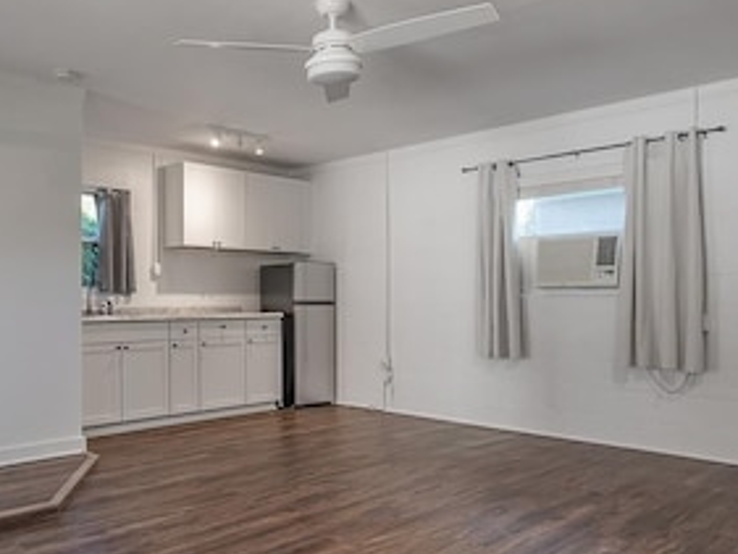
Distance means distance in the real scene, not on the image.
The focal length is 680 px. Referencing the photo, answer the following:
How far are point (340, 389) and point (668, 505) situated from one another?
12.3 feet

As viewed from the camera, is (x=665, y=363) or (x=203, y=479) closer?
(x=203, y=479)

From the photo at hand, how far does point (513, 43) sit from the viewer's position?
13.0 feet

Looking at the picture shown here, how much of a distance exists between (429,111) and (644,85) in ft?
4.65

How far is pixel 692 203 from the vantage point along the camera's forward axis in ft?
16.3

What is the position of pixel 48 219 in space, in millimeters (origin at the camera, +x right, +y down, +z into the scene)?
(-2098, -375, 4190)

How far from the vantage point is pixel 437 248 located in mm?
6313

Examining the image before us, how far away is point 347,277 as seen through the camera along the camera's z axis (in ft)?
22.9

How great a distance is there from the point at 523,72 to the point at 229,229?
308 centimetres

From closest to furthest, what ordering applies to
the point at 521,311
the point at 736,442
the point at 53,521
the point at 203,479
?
the point at 53,521 < the point at 203,479 < the point at 736,442 < the point at 521,311

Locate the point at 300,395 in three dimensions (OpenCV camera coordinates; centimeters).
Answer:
(-72, 119, 672)

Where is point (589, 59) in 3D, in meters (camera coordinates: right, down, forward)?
(1.24, -1.26, 4.31)

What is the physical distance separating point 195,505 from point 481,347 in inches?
122

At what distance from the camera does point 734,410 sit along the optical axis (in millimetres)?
4833

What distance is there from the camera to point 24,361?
404 centimetres

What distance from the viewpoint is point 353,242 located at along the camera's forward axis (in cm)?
693

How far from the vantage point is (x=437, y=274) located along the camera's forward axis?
6.32m

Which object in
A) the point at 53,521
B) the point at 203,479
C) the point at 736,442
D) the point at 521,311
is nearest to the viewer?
the point at 53,521

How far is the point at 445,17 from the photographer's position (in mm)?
2871

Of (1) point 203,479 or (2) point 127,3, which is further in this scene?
(1) point 203,479

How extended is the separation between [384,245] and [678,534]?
3920 mm

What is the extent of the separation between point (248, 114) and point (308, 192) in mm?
2158

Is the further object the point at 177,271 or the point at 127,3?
the point at 177,271
